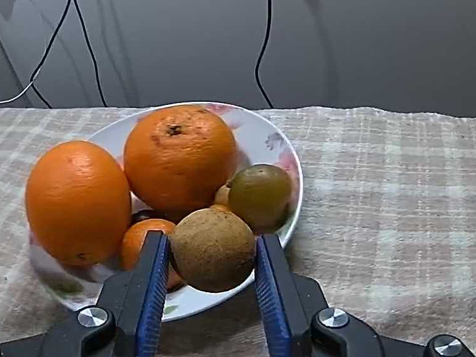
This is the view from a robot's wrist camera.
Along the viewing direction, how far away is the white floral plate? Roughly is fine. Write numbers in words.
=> Twenty-six centimetres
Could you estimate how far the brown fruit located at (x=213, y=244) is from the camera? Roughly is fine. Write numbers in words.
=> Eleven centimetres
